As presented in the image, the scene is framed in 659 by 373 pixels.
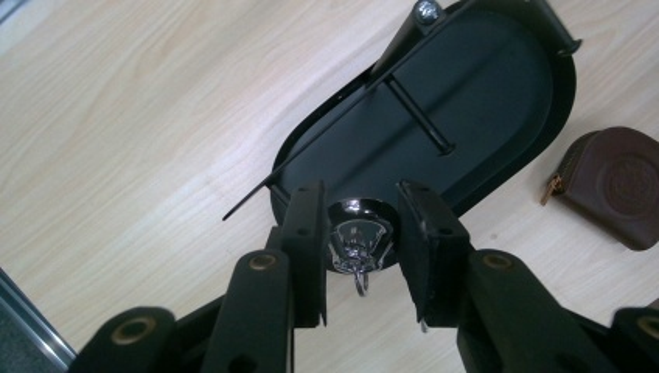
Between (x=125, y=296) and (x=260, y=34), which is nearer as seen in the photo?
(x=260, y=34)

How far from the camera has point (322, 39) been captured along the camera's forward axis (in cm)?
31.5

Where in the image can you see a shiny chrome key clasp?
(358, 237)

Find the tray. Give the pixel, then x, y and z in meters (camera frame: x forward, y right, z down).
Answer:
[484,86], at (0.314, 0.144, -0.094)

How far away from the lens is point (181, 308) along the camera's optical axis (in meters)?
0.336

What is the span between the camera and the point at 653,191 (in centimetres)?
29.8

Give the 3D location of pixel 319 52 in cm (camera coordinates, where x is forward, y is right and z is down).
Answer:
(31.6, -1.0, -12.6)

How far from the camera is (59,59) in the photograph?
0.316 metres

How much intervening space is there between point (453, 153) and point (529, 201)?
8.9cm

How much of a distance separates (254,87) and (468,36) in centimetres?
20.5

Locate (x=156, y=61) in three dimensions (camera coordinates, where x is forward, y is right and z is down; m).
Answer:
(0.317, -0.164, -0.119)

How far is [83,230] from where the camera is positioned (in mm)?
331

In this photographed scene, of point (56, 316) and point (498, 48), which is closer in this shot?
point (498, 48)

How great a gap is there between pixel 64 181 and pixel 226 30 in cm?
21.5

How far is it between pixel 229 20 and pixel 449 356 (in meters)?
0.392

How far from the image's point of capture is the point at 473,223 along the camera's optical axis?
0.327 metres

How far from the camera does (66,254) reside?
33.3cm

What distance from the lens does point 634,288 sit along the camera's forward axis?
332 mm
